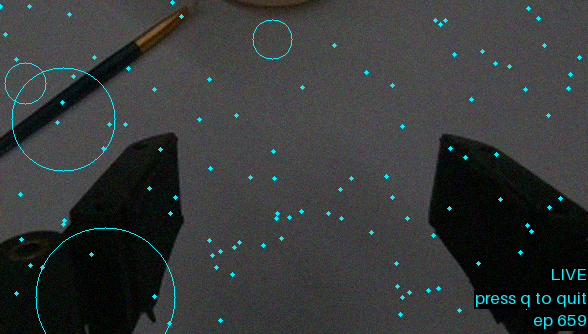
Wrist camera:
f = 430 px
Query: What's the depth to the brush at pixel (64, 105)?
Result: 196 mm
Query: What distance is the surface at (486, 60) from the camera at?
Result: 227 mm
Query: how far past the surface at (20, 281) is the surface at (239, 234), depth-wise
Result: 117 mm
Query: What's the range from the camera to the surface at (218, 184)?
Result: 185 mm
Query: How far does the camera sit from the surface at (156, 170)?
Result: 84 mm
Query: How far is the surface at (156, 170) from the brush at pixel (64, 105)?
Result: 142 mm
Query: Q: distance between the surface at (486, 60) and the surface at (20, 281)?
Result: 230 mm
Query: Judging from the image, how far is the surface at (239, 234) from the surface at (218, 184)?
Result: 24 mm
